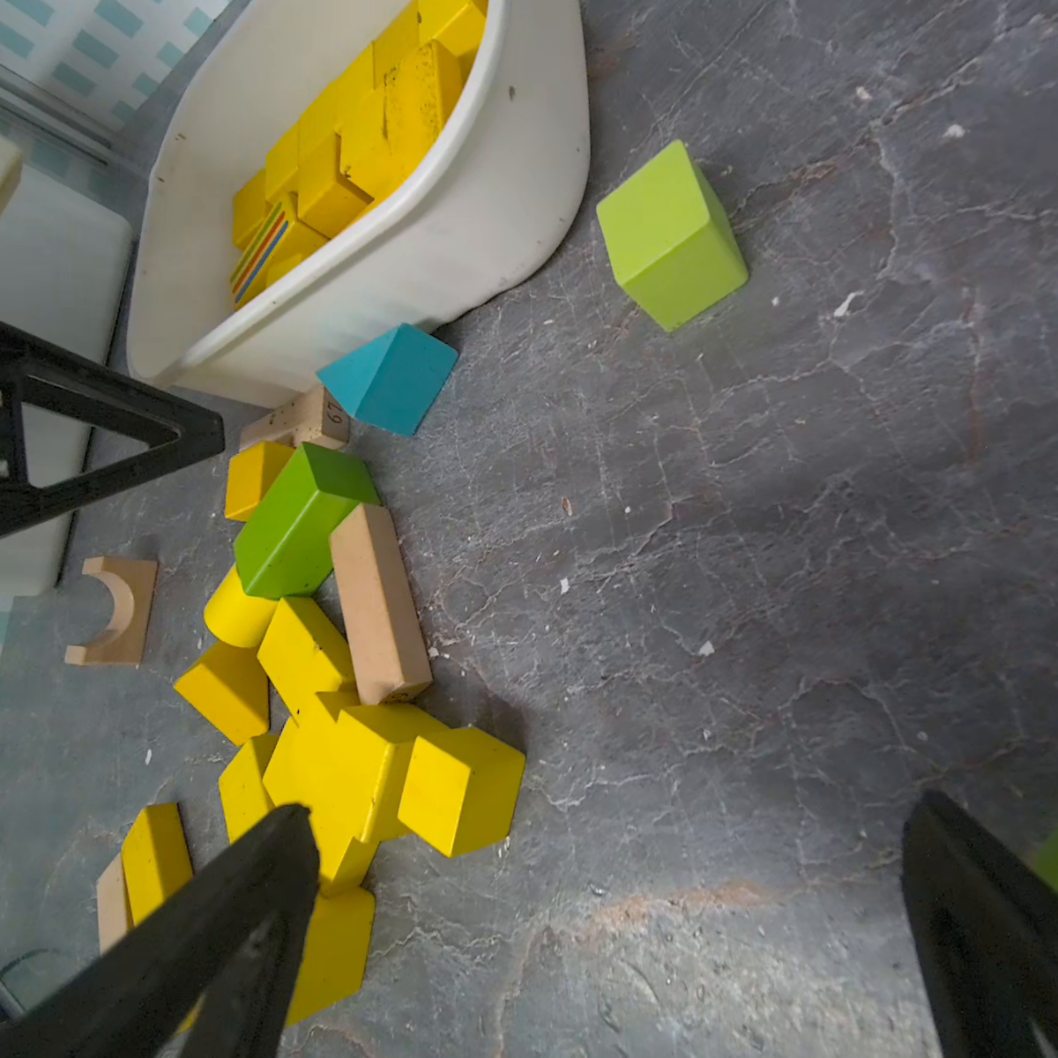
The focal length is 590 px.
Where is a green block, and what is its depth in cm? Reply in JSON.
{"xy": [677, 262], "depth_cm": 16.4}
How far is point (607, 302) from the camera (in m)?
0.209
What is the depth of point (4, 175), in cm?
20.7
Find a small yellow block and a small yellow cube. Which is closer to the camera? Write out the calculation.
Small yellow block: at (465, 769), depth ≈ 17.5 cm
Small yellow cube: at (342, 920), depth ≈ 20.7 cm
Compare the depths: 17.5 < 20.7
Answer: small yellow block
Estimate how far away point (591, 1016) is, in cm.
16.5
